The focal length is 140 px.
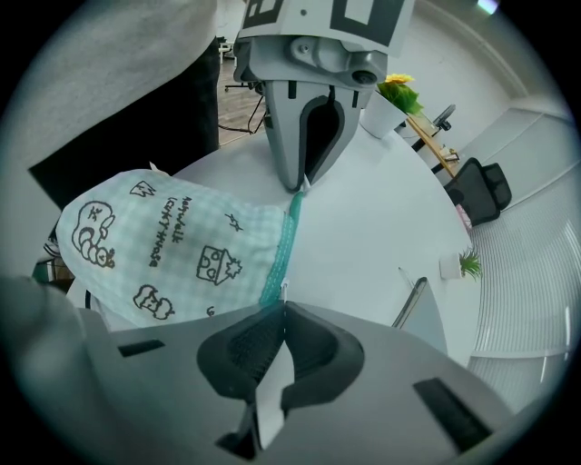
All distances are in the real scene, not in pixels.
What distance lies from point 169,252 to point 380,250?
215 mm

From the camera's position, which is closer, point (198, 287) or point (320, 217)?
point (198, 287)

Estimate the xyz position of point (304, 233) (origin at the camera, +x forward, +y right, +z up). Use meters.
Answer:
(0.141, 0.019, -0.002)

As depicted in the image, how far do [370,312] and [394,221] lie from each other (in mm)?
145

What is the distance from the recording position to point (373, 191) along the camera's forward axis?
195mm

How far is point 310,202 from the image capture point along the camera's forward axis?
156 millimetres

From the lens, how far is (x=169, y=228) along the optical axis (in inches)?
2.71

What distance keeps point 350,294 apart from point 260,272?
0.330 ft

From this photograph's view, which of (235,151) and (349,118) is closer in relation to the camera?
(349,118)

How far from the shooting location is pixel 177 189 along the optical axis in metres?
0.087

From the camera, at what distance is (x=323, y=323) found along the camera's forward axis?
64mm

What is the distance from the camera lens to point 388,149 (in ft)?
0.909

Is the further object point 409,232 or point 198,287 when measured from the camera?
point 409,232

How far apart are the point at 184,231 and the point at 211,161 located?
0.111 meters

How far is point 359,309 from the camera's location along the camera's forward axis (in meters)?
0.127

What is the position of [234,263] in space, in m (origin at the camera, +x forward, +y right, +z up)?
(0.086, -0.034, -0.021)

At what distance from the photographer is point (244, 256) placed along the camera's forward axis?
0.297ft

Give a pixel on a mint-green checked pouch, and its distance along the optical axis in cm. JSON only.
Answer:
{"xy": [163, 241], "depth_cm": 6.6}
